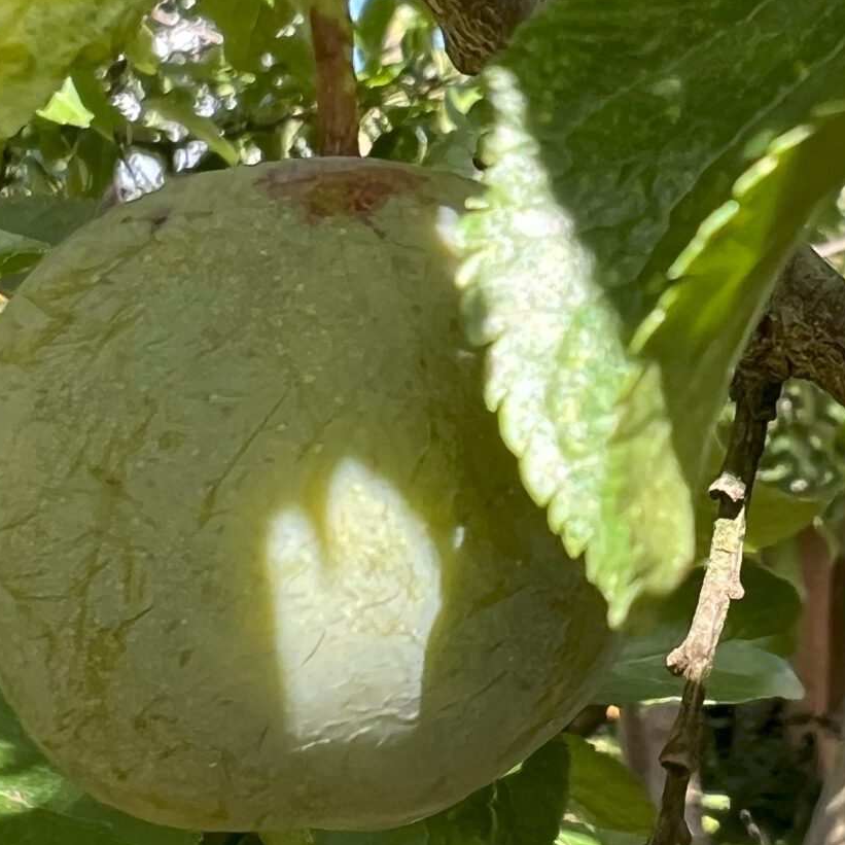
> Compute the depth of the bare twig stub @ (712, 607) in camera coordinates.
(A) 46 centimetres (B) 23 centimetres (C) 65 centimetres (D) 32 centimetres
(B) 23 centimetres
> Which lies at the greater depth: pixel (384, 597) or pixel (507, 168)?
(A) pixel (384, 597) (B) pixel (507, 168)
(A) pixel (384, 597)
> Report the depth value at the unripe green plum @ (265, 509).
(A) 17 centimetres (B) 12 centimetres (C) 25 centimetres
(A) 17 centimetres
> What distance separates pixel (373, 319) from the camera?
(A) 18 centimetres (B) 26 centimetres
(A) 18 centimetres
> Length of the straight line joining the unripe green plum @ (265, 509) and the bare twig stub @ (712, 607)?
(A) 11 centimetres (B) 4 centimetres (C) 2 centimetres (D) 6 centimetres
(D) 6 centimetres
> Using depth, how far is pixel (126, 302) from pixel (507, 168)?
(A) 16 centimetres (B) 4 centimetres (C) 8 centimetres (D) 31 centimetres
(B) 4 centimetres
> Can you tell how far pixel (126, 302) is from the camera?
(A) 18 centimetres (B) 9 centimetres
(A) 18 centimetres
